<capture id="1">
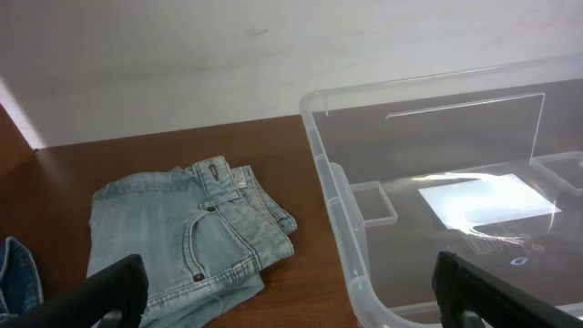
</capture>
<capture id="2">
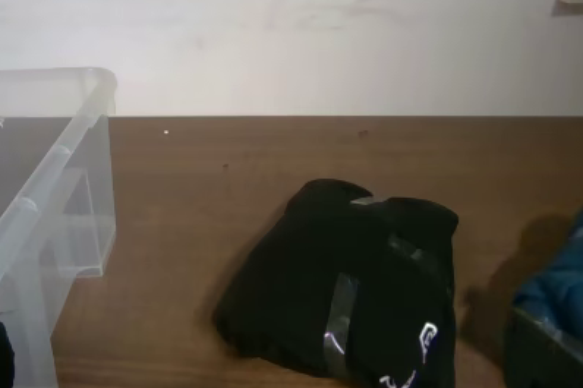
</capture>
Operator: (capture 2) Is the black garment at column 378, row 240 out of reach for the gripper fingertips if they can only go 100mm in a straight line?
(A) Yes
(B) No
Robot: A
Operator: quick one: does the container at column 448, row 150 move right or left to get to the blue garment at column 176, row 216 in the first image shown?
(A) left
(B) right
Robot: A
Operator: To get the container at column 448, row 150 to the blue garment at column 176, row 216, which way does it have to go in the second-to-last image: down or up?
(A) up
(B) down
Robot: B
